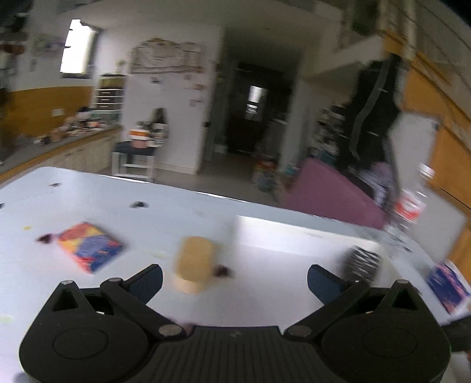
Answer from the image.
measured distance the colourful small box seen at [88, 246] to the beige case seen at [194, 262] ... 14.7cm
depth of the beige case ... 26.6cm
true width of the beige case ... 4.6cm
